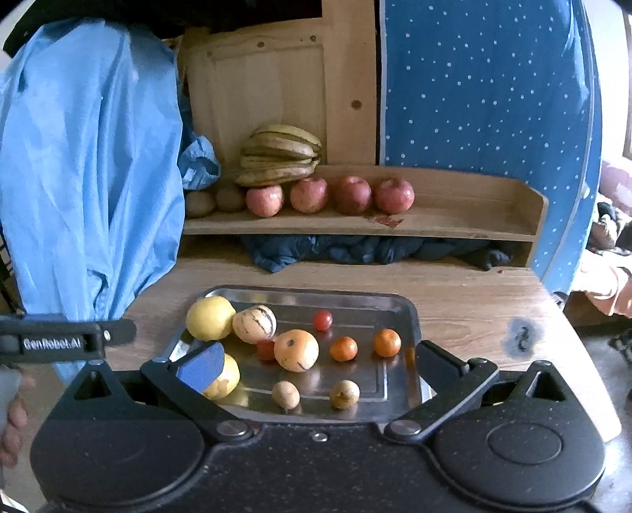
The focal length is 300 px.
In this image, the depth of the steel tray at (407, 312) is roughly 37.0cm.
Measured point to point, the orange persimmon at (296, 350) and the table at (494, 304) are 30.0cm apart.
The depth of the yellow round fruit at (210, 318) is 32.6cm.
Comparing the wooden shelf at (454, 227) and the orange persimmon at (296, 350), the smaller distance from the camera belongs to the orange persimmon.
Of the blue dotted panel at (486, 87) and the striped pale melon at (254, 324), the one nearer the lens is the striped pale melon.
